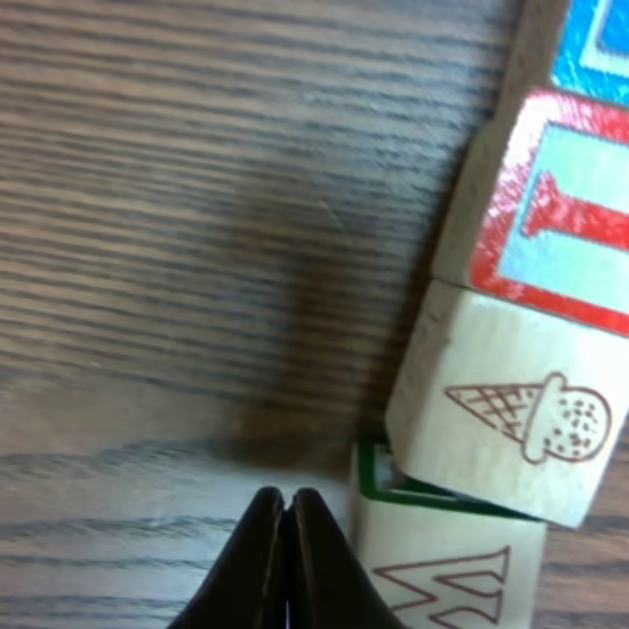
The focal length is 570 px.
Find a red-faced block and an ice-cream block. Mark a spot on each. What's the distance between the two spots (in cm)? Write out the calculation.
Red-faced block: at (591, 182), depth ≈ 8.0 cm
Ice-cream block: at (512, 395), depth ≈ 8.4 cm
Offset across the image ≈ 3.2 cm
Depth offset = 8.4 − 8.0 = 0.4 cm
Straight-line distance = √(offset across the image² + depth offset²) = √(3.2² + 0.4²) = 3.2 cm
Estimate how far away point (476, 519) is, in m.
0.087
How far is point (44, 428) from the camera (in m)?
0.124
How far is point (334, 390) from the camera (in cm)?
11.7
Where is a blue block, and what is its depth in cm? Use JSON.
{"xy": [594, 77], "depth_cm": 7.9}
